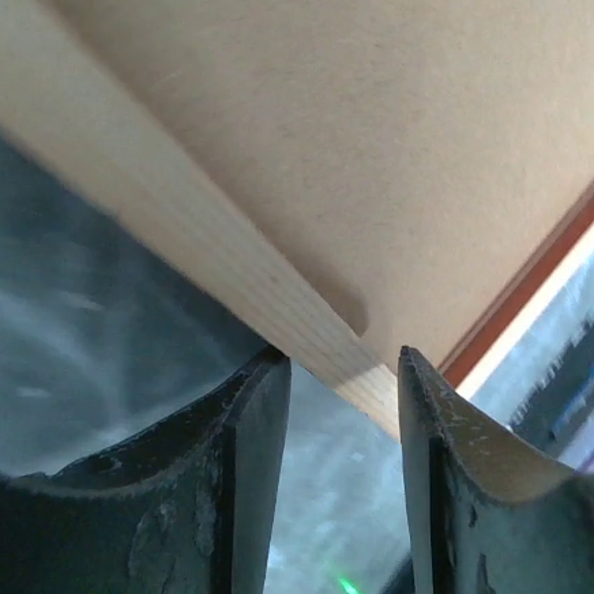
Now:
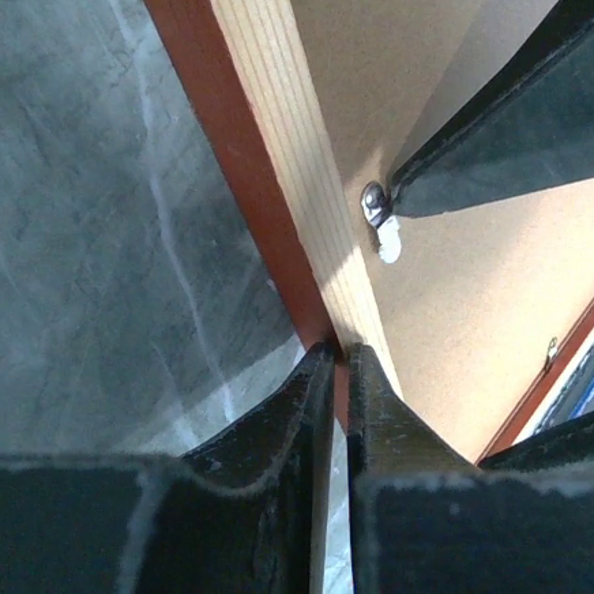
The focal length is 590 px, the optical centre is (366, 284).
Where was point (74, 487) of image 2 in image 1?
on the gripper
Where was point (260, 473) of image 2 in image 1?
on the gripper
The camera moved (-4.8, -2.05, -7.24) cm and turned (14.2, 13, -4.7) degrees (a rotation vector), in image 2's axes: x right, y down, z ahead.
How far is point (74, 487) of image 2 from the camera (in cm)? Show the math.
Same point in image 1: it moves with the camera, so can't triangulate
Depth ~ 3.3 cm
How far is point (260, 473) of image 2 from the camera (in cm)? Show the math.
Same point in image 1: it moves with the camera, so can't triangulate
Depth ~ 7.0 cm
